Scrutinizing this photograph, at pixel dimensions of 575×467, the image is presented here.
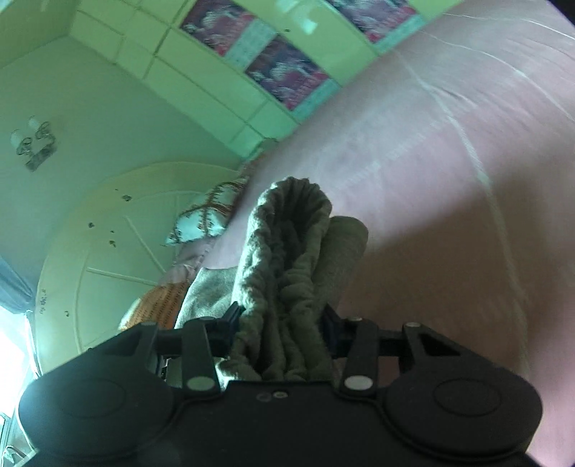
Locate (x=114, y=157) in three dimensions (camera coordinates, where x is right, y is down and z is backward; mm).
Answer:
(-1051, -552, -1376)

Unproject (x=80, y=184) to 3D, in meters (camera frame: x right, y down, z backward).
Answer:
(-1.152, -0.350, -1.185)

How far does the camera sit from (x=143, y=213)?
1.38 metres

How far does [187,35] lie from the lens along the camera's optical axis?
138.0cm

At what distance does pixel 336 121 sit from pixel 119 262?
3.932ft

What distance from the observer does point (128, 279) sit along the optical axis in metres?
1.21

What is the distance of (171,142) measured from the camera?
5.588 ft

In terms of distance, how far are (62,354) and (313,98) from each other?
6.796 ft

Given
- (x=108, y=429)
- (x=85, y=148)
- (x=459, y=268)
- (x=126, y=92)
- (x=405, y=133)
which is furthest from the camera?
(x=126, y=92)

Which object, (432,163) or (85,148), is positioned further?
(85,148)

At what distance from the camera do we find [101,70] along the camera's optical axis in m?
1.44

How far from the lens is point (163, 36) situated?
1.38 metres

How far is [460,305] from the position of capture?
0.599 feet

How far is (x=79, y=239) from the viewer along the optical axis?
1093mm

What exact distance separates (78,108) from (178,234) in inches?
50.25

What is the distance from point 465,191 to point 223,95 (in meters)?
1.93

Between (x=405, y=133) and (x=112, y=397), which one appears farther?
(x=405, y=133)

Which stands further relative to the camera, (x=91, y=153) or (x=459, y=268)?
(x=91, y=153)

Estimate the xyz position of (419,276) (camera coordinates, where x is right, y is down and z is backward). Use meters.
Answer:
(0.134, 0.030, -0.238)

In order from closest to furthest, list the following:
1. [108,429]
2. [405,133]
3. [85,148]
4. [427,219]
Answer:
[108,429]
[427,219]
[405,133]
[85,148]

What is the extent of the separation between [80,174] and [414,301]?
66.37 inches

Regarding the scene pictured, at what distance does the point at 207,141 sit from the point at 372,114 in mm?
1648

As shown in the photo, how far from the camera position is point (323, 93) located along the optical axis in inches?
62.57
